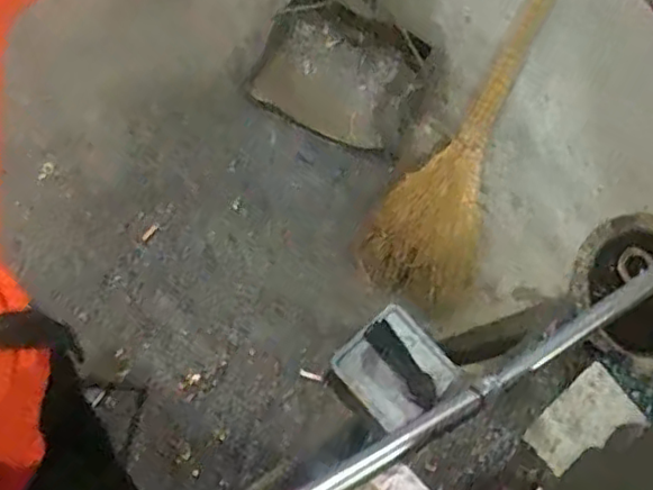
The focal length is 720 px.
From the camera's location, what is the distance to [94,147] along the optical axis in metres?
1.370

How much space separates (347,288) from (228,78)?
1.630ft

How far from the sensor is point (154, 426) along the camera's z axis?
4.190 feet

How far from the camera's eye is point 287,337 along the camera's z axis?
1367 millimetres

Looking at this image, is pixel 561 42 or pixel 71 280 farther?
pixel 561 42

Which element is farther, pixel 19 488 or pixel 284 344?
pixel 284 344

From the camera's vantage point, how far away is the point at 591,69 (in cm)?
157.3

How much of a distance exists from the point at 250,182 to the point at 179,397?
1.462 ft

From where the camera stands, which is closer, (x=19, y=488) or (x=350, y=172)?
(x=19, y=488)

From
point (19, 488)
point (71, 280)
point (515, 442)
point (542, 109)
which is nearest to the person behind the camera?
point (19, 488)

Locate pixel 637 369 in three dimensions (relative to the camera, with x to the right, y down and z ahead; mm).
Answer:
(269, 107, 619)

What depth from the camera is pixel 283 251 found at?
142.8 centimetres

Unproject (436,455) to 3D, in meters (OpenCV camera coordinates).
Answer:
(0.097, 0.187, 0.635)

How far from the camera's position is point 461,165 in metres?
1.504

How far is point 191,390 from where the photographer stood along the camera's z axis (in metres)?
1.302

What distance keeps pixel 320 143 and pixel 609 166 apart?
2.173 ft

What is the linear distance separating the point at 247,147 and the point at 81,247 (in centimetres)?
38.2

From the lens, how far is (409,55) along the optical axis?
1.470 m

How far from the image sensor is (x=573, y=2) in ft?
4.993

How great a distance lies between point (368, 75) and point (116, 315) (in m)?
0.703

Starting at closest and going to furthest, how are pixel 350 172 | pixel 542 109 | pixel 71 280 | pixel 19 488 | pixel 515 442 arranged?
1. pixel 19 488
2. pixel 515 442
3. pixel 71 280
4. pixel 350 172
5. pixel 542 109

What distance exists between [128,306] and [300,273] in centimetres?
33.2

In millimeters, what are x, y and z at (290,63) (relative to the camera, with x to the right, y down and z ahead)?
(-76, -381, 1507)
